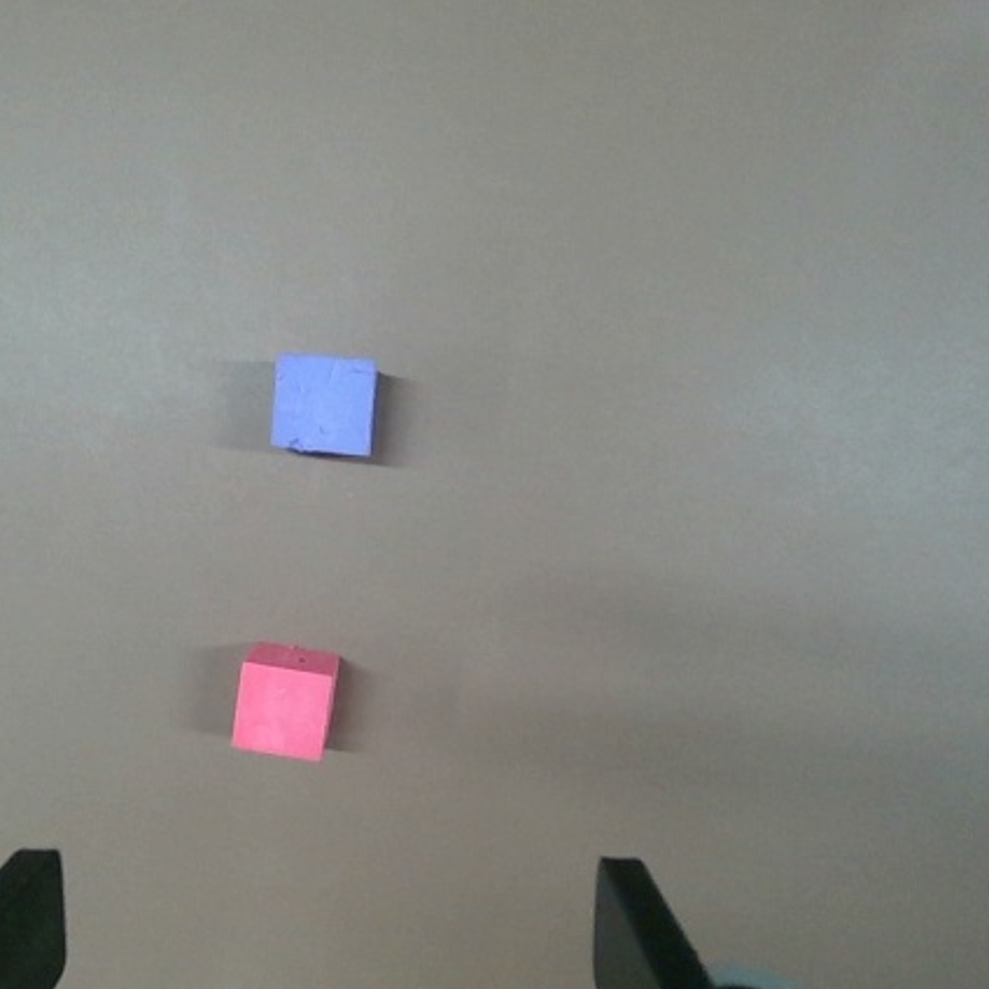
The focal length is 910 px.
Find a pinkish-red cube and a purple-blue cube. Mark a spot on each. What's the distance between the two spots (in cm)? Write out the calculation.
Pinkish-red cube: at (283, 707), depth ≈ 58.9 cm
Purple-blue cube: at (325, 393), depth ≈ 56.3 cm
Offset across the image ≈ 20.2 cm
Depth offset = 58.9 − 56.3 = 2.6 cm
Straight-line distance = √(offset across the image² + depth offset²) = √(20.2² + 2.6²) = 20.4 cm
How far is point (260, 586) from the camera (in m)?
0.64
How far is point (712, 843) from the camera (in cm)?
65.8
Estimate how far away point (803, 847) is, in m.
0.66
